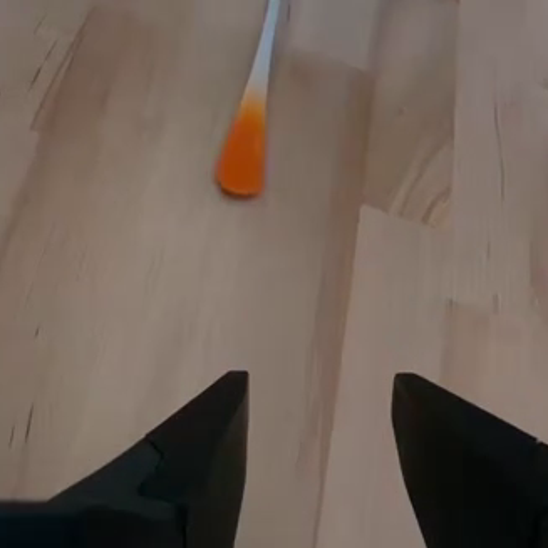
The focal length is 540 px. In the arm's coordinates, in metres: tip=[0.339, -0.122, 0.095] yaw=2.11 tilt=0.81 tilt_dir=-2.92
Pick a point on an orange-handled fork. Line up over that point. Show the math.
Orange-handled fork: pixel (238, 175)
Going straight down, the gripper lands at: (222, 465)
Gap right in the image ≈ 0.000 m
Gap up in the image ≈ 0.120 m
Image right, in the arm's axes = (cos(yaw), sin(yaw)) = (cos(2.11), sin(2.11)) = (-0.513, 0.858)
Image up, in the arm's axes = (-sin(yaw), cos(yaw)) = (-0.858, -0.513)
Move = gap right × image right + gap up × image up = 0.000 × (-0.513, 0.858) + 0.120 × (-0.858, -0.513) = (-0.103, -0.062) m
Target = tip + move = (0.339, -0.122) + (-0.103, -0.062) = (0.236, -0.184) m
Length of the move = √((-0.103)² + (-0.062)²) = 0.120 m
Lined up before the move (within 0.02 m)? 0.120 ≥ 0.02, so no
